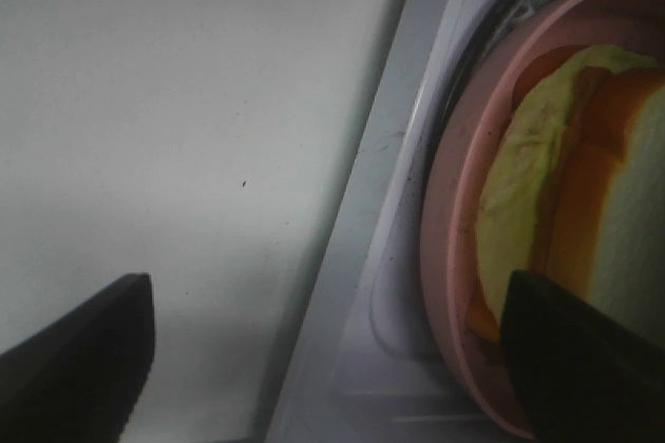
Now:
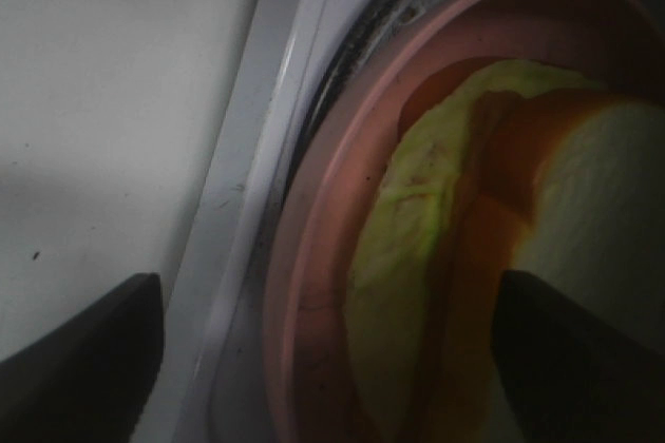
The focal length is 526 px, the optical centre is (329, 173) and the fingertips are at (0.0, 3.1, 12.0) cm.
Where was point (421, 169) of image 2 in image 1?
[536, 122]
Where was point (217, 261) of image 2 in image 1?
[381, 187]
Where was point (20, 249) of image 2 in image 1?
[235, 177]
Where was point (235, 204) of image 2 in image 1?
[396, 146]
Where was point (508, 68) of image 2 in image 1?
[600, 50]
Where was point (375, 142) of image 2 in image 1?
[494, 106]
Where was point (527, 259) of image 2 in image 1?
[619, 188]
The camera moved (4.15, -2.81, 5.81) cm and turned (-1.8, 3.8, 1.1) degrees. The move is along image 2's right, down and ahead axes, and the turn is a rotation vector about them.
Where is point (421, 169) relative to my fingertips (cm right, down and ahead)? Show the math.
Same point in image 1: (536, 122)
Lens distortion: small
Without the rotation = (536, 122) rotated by (1.8, -3.8, -1.1) degrees = (496, 103)
Disparity in x = 496 - 421 = 75 px
Pixels from centre = 496 - 329 = 167 px
Depth = (focal length * move right - pixels from centre * move ahead) / disparity = (526 * 4.15 - 167 * 5.81) / 75 = (2182.9 - 970.27) / 75 = 1212.63 / 75 = 16.2 cm
Right of the camera = (x - centre x) * depth / focal length = (421 - 329) * 16.2 / 526 = 2.8 cm
Down from the camera = (y - centre y) * depth / focal length = (169 - 173) * 16.2 / 526 = -0.1 cm
Offset = (right, down, depth) - fingertips = (2.8, -0.1, 16.2) - (0.0, 3.1, 12.0) = (2.8, -3.2, 4.2) cm
Between the fingers? no
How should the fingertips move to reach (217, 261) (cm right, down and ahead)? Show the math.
Same point in image 1: (381, 187)
Lens distortion: small
Without the rotation = (381, 187) rotated by (1.8, -3.8, -1.1) degrees = (346, 170)
Disparity in x = 346 - 217 = 129 px
Pixels from centre = 346 - 329 = 17 px
Depth = (focal length * move right - pixels from centre * move ahead) / disparity = (526 * 4.15 - 17 * 5.81) / 129 = (2182.9 - 98.77) / 129 = 2084.13 / 129 = 16.2 cm
Right of the camera = (x - centre x) * depth / focal length = (217 - 329) * 16.2 / 526 = -3.4 cm
Down from the camera = (y - centre y) * depth / focal length = (261 - 173) * 16.2 / 526 = 2.7 cm
Offset = (right, down, depth) - fingertips = (-3.4, 2.7, 16.2) - (0.0, 3.1, 12.0) = (-3.4, -0.4, 4.2) cm
Between the fingers? no
